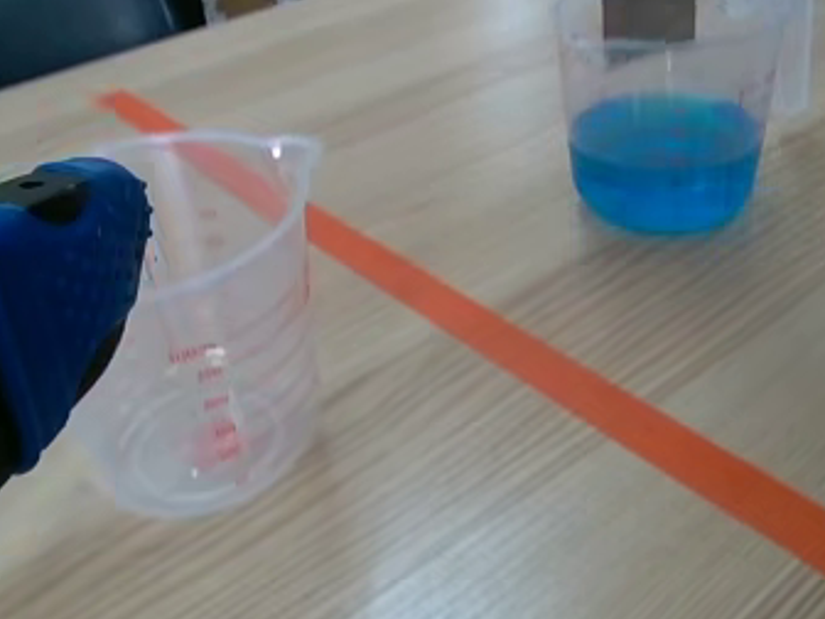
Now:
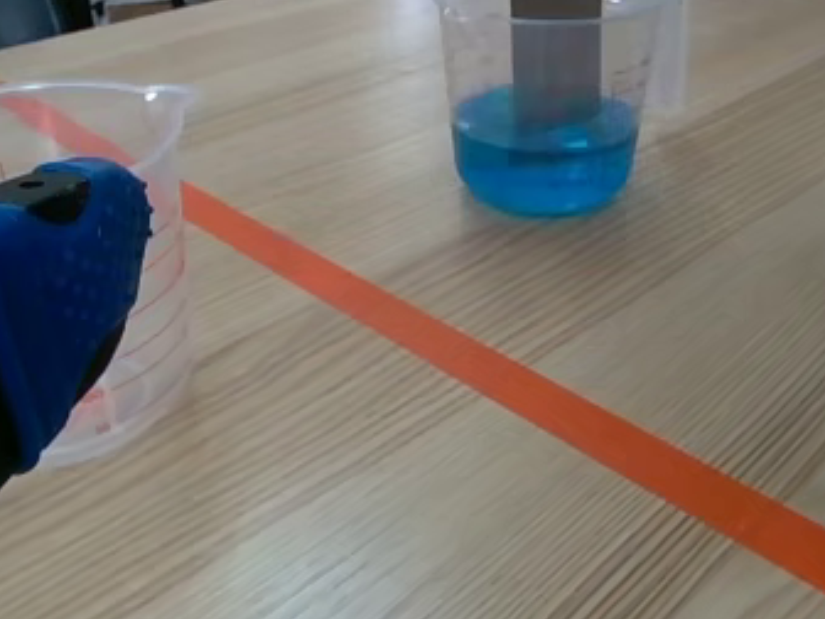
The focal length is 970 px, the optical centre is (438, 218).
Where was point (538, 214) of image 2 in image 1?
[659, 232]
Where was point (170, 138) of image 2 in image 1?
[297, 202]
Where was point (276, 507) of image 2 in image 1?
[408, 559]
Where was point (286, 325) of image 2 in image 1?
[409, 358]
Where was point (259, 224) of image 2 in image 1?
[378, 245]
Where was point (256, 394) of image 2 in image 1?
[384, 434]
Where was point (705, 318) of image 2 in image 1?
out of view
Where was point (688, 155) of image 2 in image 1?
[814, 159]
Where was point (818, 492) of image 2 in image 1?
out of view
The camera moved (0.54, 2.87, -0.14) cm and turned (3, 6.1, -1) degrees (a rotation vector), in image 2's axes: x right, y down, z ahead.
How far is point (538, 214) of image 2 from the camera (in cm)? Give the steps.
Match in image 1: (659, 232)
Lens distortion: small
Without the rotation = (659, 232) rotated by (-3, -6.1, 1) degrees = (552, 285)
Disparity in y = 285 − 214 = 71 px
Pixels from centre = 285 − 218 = 67 px
Depth = (focal length × move down − pixels from centre × move ahead) / disparity = (970 × 2.87 − 67 × (-0.14)) / 71 = (2783.9 − (-9.38)) / 71 = 2793.28 / 71 = 39.3 cm
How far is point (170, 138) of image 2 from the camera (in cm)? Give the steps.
Match in image 1: (297, 202)
Lens distortion: small
Without the rotation = (297, 202) rotated by (-3, -6.1, 1) degrees = (189, 250)
Disparity in y = 250 − 138 = 112 px
Pixels from centre = 250 − 218 = 32 px
Depth = (focal length × move down − pixels from centre × move ahead) / disparity = (970 × 2.87 − 32 × (-0.14)) / 112 = (2783.9 − (-4.48)) / 112 = 2788.38 / 112 = 24.9 cm
